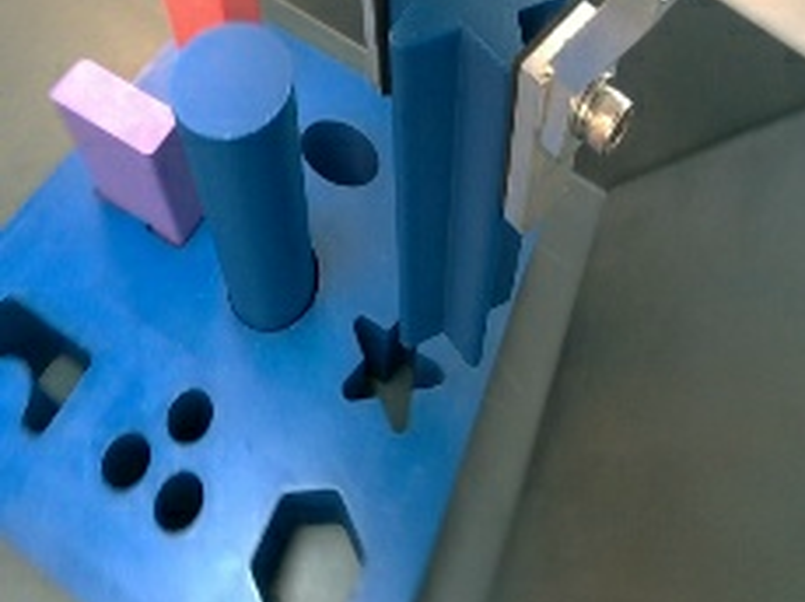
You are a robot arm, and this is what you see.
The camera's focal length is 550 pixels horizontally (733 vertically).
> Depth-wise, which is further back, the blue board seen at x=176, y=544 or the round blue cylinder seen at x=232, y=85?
My answer is the blue board.
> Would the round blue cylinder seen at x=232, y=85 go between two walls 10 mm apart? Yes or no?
no
